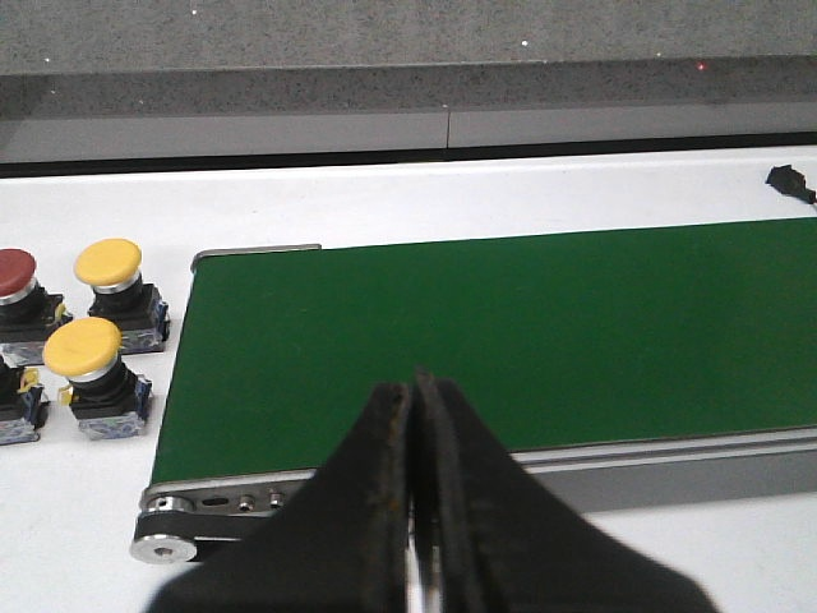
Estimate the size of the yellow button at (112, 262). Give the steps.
True size ≈ 3.6 cm
Edge pixels: (75, 262), (139, 262)
Size in pixels = 139 - 75 = 64 px
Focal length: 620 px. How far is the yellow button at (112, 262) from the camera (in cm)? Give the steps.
Depth = focal length × true size / size in pixels = 620 × 3.6 / 64 = 34.9 cm
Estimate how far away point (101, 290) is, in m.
0.375
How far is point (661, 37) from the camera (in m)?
0.542
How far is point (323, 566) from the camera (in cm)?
6.3
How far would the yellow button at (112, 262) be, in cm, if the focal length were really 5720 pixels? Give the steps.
Depth = focal length × true size / size in pixels = 5720 × 3.6 / 64 = 321.8 cm
